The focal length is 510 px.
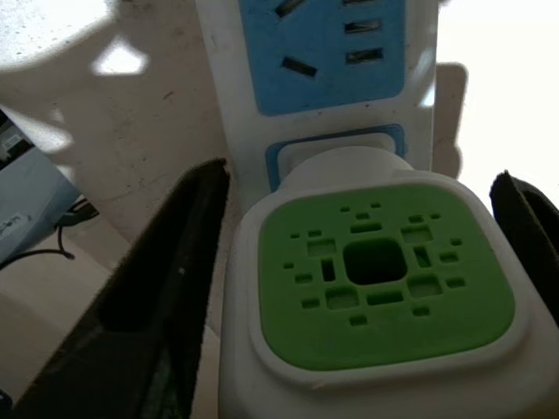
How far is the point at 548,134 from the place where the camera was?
17.3 centimetres

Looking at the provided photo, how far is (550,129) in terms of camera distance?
17.2 centimetres

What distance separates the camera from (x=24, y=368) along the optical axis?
1204 mm

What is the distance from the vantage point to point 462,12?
0.143 metres

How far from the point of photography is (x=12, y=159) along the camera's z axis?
68.1cm

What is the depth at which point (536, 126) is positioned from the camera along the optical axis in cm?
17.1

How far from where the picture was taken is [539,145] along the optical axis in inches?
6.94
